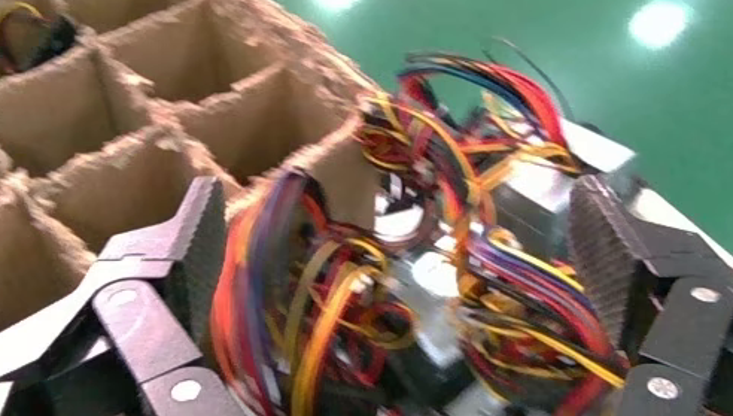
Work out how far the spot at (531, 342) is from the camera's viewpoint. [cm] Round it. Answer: Looks like 30 cm.
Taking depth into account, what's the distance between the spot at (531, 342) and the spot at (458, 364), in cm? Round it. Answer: They're about 4 cm apart.
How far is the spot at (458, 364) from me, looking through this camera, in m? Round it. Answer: Approximately 0.32 m.
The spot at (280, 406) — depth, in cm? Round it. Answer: Around 27 cm.
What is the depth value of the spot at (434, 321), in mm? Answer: Approximately 328 mm.
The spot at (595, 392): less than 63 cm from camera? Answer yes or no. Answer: yes
